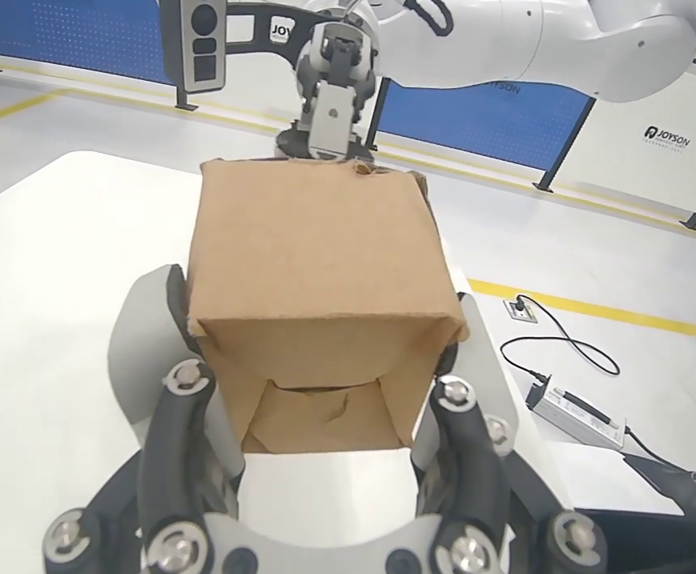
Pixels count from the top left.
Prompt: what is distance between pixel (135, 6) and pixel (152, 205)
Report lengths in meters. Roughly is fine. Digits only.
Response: 2.88

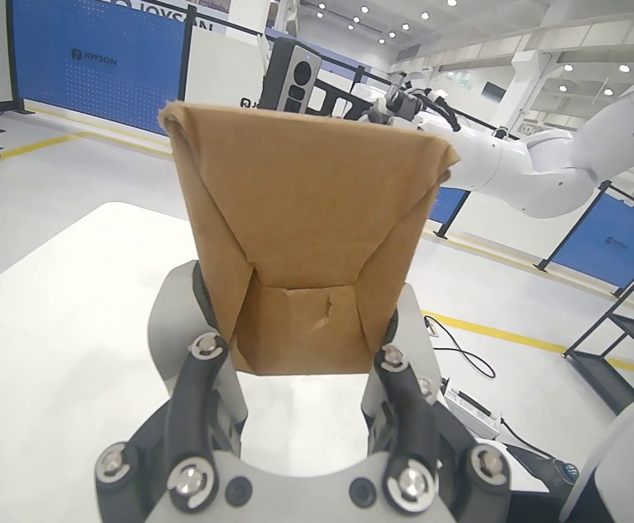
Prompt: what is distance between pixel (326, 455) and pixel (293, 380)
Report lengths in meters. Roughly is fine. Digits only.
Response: 0.09

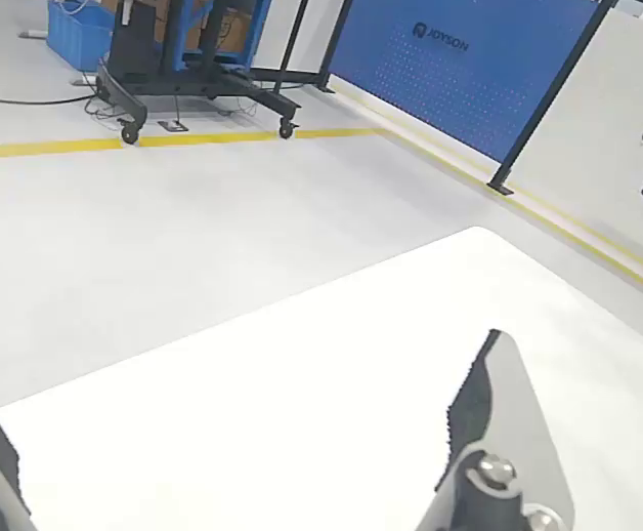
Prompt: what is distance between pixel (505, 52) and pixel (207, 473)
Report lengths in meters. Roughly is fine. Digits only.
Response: 3.38

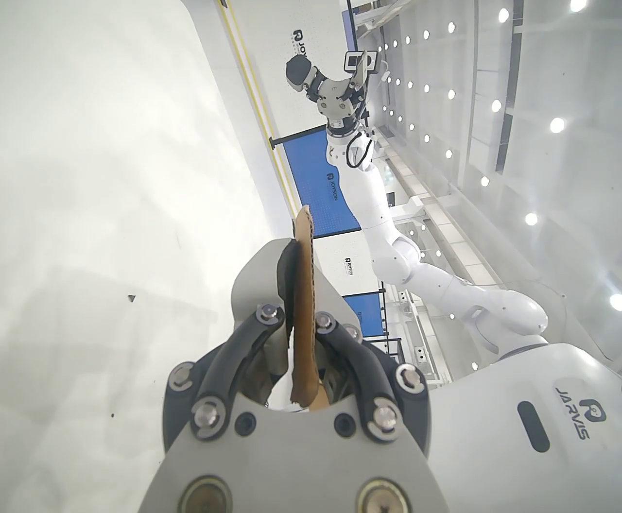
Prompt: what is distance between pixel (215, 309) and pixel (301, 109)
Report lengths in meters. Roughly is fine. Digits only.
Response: 2.88

